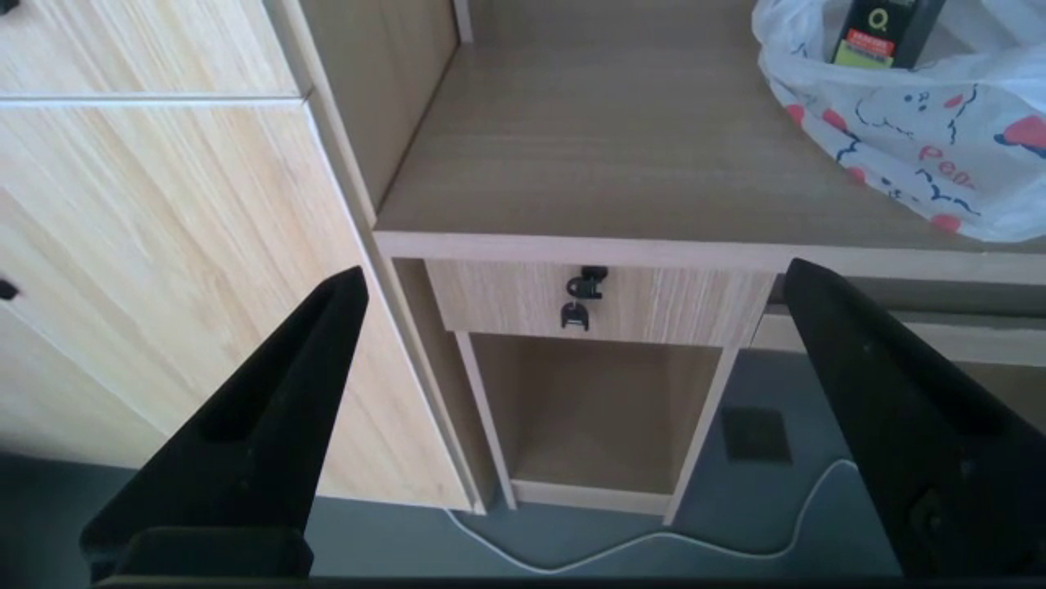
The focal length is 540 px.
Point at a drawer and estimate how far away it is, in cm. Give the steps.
Location: (666, 305)
Edges: (437, 295), (762, 310)
Size in pixels = √((762 - 437)² + (310 - 295)²) = 325 px
Actual size ≈ 27.0 cm
Distance from the camera = focal length · actual size / size in pixels = 540 · 27.0 / 325 = 44.9 cm
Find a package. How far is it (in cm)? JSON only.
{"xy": [932, 130], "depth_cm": 34.4}
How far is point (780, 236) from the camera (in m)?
0.369
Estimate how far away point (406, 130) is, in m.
0.448
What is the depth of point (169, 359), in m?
0.576
